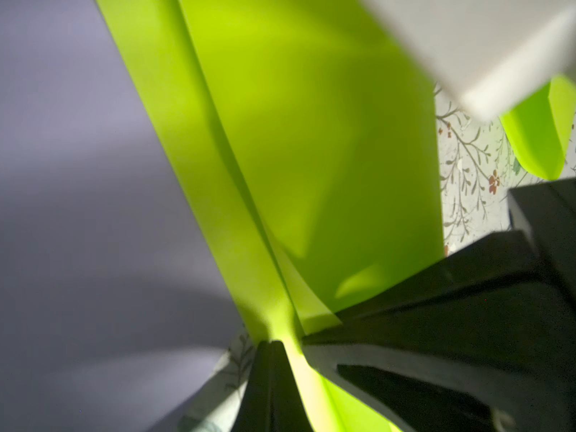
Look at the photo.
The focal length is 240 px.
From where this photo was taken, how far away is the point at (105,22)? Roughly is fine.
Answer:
Roughly 6 cm.
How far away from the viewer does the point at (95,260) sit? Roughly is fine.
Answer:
6 cm from the camera.
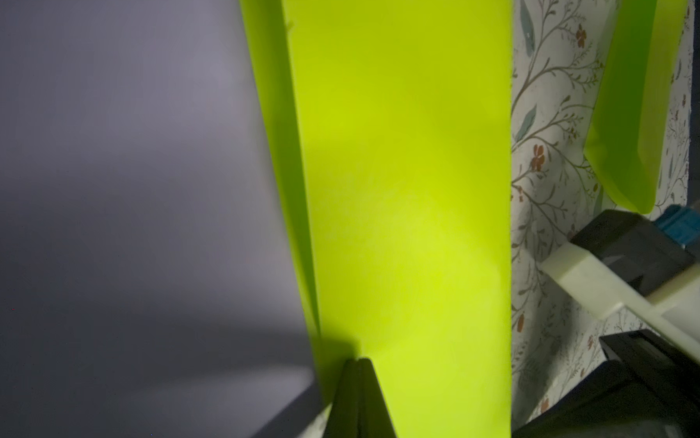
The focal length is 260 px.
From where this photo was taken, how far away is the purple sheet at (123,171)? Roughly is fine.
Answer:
Roughly 6 cm.
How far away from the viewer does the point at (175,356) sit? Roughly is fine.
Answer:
7 cm from the camera.
